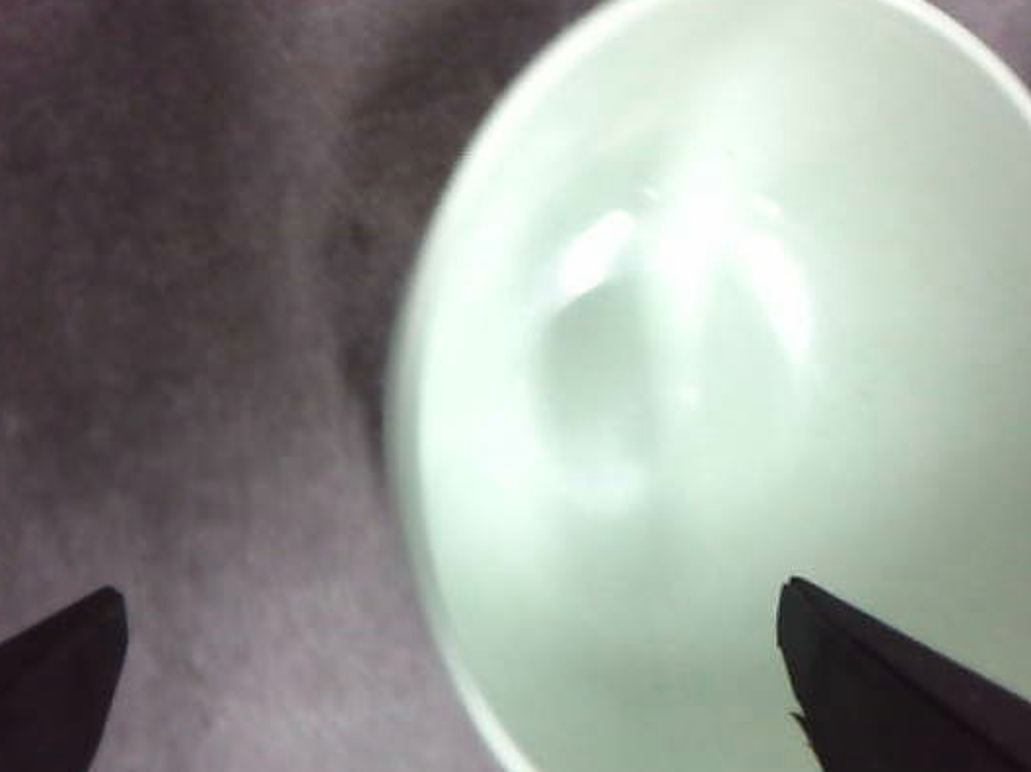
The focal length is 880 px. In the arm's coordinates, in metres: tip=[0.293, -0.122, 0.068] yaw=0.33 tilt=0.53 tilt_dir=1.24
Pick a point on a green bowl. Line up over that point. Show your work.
Green bowl: at (734, 321)
Where the gripper would land: (458, 605)
Gap right in the image ≈ 0.076 m
Gap up in the image ≈ 0.048 m
Image right, in the arm's axes = (cos(yaw), sin(yaw)) = (cos(0.33), sin(0.33)) = (0.946, 0.324)
Image up, in the arm's axes = (-sin(yaw), cos(yaw)) = (-0.324, 0.946)
Move = gap right · image right + gap up · image up = 0.076 · (0.946, 0.324) + 0.048 · (-0.324, 0.946) = (0.056, 0.070) m
Target = tip + move = (0.293, -0.122) + (0.056, 0.070) = (0.349, -0.052) m
Distance to move = √(0.056² + 0.070²) = 0.090 m
Lined up already (within 0.02 m)? 0.090 ≥ 0.02, so no
